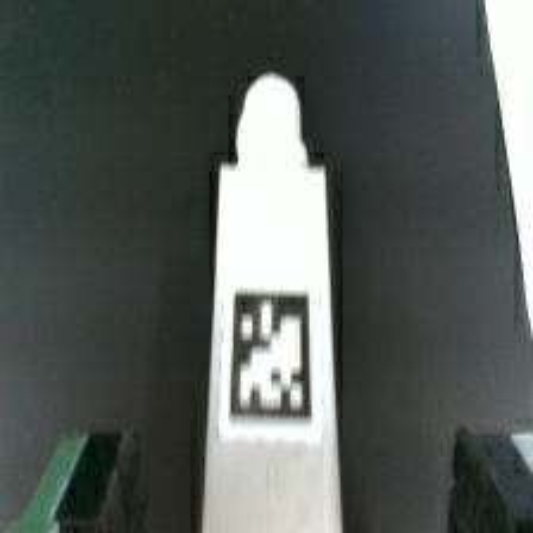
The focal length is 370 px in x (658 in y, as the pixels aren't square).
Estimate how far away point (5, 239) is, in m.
0.137
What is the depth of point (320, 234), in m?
0.106
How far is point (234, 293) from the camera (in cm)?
10.0
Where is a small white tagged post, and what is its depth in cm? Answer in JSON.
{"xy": [272, 446], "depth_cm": 8.9}
